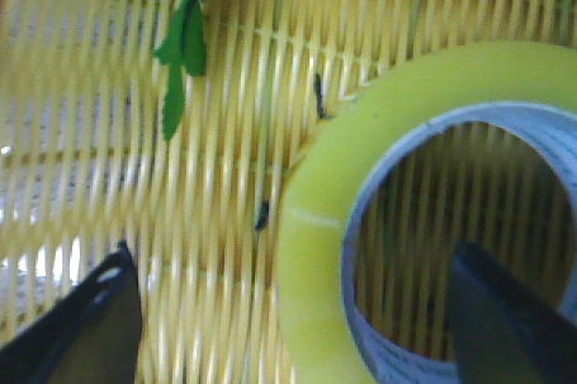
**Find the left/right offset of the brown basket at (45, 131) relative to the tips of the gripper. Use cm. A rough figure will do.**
Left 6 cm

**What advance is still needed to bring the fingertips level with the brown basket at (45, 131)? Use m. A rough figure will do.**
About 0.06 m

